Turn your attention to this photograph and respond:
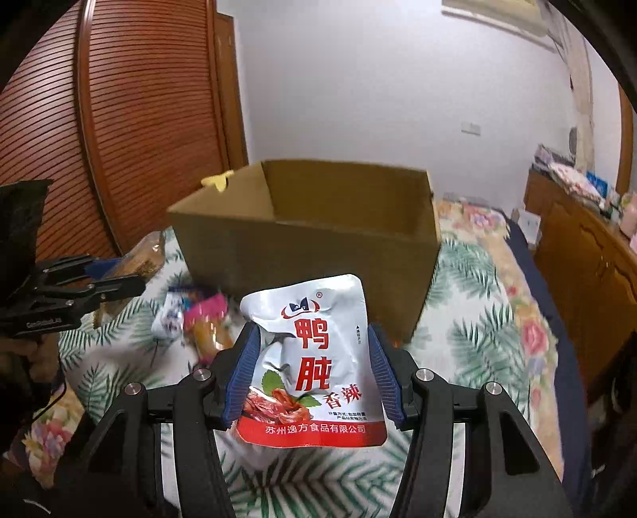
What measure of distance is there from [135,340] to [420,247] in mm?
344

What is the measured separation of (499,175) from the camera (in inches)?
58.31

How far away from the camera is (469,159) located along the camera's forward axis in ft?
5.018

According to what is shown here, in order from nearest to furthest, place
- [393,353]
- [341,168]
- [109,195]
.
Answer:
[393,353] → [341,168] → [109,195]

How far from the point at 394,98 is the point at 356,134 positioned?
0.445 metres

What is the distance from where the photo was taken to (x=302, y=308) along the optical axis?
0.124 m

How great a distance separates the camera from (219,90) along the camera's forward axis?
0.952 meters

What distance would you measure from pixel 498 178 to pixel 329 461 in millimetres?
2213

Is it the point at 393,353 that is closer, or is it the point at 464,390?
the point at 464,390

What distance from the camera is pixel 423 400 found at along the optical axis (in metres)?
0.066

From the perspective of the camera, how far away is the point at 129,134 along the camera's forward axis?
612 millimetres

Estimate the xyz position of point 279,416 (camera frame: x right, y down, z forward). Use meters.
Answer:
(-0.014, 0.067, 0.093)

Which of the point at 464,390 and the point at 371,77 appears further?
the point at 371,77

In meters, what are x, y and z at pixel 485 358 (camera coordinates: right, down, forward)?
(0.190, 0.104, 0.205)

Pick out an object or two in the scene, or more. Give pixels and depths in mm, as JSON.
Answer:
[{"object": "white duck snack pouch", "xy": [314, 358], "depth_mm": 109}, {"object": "loose snacks", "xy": [199, 322], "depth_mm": 231}]

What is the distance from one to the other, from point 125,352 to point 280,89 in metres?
2.167

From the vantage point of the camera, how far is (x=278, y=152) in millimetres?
2080

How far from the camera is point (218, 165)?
1128 mm
